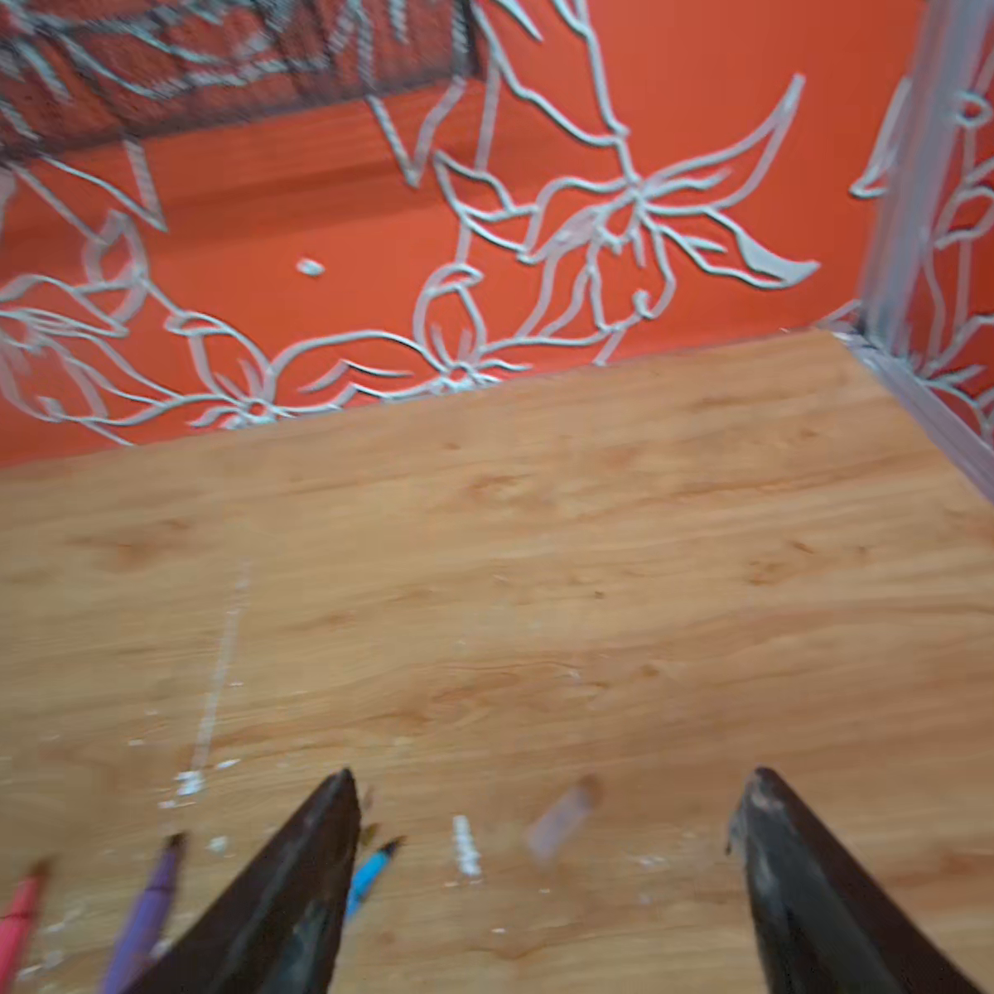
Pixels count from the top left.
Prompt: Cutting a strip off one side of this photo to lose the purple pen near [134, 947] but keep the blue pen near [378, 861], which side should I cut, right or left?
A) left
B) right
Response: A)

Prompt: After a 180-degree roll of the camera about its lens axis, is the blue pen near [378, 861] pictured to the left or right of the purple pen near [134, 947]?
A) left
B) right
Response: A)

